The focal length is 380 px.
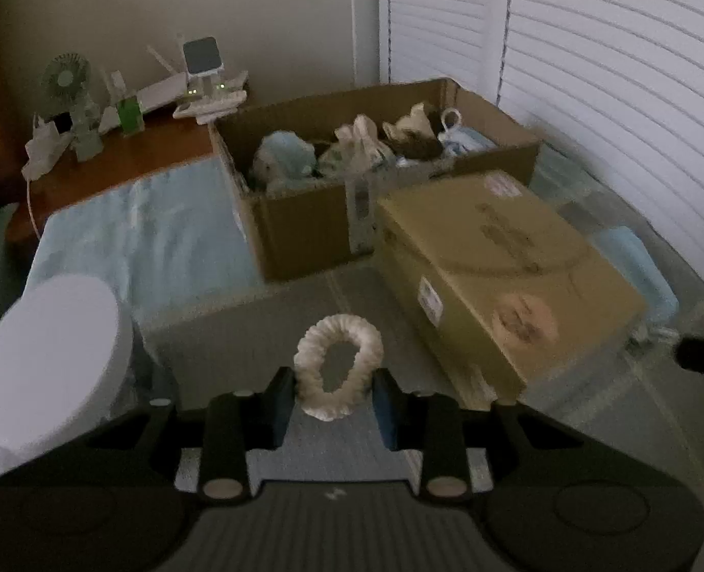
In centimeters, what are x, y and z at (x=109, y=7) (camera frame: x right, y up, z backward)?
(-50.9, 60.0, -52.0)

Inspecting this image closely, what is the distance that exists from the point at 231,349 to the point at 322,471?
3.51 inches

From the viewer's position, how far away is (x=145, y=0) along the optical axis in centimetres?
54.9

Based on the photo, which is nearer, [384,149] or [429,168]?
[429,168]

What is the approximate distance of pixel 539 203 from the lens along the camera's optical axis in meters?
0.202

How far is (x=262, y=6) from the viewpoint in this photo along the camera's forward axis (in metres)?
0.668

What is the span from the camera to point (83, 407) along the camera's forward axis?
0.370ft

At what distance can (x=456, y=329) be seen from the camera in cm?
16.5

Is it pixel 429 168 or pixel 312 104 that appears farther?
pixel 312 104

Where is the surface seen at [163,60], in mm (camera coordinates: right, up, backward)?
(-403, 492, -645)

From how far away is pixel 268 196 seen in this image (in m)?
0.192

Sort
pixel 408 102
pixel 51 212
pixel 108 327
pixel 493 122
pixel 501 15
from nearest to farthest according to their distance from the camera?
1. pixel 108 327
2. pixel 493 122
3. pixel 408 102
4. pixel 501 15
5. pixel 51 212

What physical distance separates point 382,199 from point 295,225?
5.1cm

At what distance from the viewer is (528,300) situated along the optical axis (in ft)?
0.495

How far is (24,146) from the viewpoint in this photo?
517 mm

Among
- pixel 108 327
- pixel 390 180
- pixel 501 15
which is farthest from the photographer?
pixel 501 15

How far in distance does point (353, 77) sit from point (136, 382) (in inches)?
36.76

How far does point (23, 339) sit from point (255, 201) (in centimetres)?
14.2

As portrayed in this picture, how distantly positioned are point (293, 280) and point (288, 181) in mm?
71

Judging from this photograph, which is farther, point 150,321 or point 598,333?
point 150,321

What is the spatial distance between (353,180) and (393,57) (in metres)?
0.742

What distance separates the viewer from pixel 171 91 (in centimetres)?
63.0

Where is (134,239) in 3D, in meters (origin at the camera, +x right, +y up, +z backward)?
(-0.184, 0.040, -0.283)
